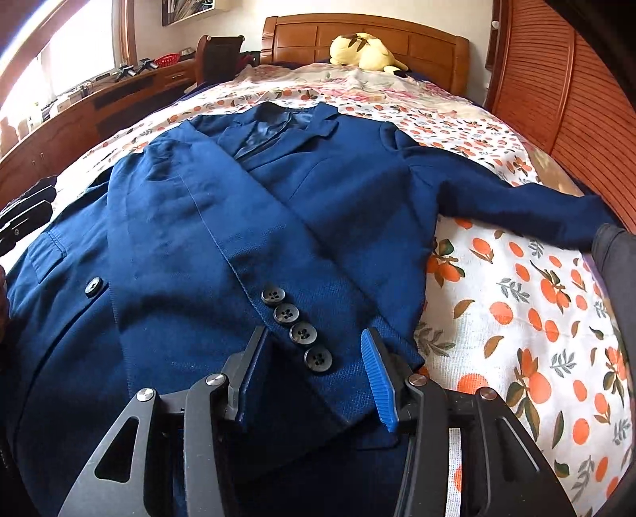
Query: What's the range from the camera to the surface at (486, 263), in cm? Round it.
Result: 16
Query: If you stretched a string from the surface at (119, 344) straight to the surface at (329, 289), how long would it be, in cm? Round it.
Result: 12
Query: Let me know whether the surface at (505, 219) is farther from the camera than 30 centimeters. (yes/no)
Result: no
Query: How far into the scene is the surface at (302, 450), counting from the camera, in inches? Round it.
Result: 3
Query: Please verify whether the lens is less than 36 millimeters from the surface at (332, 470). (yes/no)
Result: no
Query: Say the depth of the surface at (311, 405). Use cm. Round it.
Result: 9
